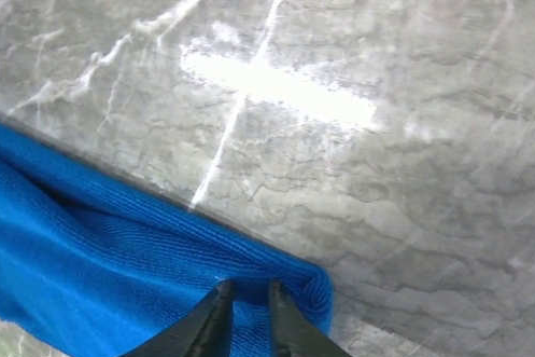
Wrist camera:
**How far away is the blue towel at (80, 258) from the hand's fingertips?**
88 mm

